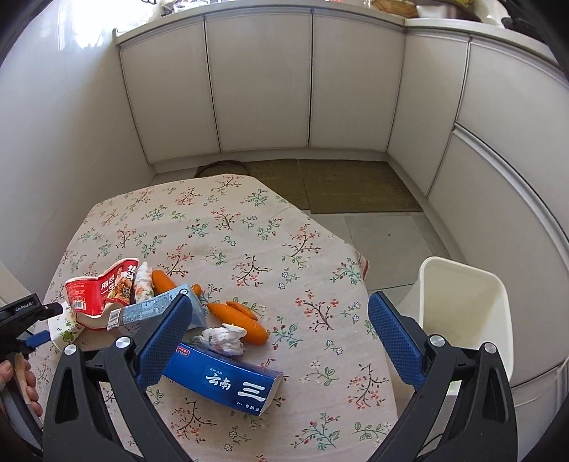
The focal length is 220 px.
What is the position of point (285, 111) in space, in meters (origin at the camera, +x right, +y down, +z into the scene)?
(0.021, -0.508, 0.797)

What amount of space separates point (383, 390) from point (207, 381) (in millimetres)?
186

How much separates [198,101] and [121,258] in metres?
0.726

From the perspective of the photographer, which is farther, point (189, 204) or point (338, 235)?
point (338, 235)

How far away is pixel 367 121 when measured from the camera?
822 mm

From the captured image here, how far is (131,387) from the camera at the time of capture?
0.136ft

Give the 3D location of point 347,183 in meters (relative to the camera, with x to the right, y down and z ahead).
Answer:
(0.282, -0.217, 0.876)

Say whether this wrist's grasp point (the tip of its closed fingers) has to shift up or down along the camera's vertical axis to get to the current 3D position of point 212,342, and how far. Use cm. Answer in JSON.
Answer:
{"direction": "down", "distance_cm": 7.7}

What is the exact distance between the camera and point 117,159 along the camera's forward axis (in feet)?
2.208

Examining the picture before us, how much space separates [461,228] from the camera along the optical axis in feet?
1.634

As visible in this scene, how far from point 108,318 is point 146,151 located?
94.2 centimetres

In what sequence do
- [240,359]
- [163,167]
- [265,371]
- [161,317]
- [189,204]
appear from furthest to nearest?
[163,167]
[189,204]
[240,359]
[265,371]
[161,317]

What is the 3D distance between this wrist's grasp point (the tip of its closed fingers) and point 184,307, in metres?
0.059

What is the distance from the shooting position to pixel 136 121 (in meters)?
0.737

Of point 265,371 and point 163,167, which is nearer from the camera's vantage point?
point 265,371

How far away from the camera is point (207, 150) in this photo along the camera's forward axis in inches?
35.88

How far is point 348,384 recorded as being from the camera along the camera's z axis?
18.9cm

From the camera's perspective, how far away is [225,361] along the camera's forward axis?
6.60 inches

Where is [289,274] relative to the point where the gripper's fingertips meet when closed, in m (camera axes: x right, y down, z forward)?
(0.011, 0.017, 0.163)

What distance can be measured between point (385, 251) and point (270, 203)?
0.441 m

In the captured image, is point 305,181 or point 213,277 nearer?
point 213,277

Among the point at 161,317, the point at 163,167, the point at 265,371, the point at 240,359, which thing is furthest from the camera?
the point at 163,167

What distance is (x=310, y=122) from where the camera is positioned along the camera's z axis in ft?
2.747

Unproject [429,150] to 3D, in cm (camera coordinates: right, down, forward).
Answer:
(53.8, -30.6, 60.9)

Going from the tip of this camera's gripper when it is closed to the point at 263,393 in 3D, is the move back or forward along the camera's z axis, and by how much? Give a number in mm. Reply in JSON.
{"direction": "forward", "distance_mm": 19}

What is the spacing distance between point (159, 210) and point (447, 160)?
81.4cm

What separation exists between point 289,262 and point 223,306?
11.4 centimetres
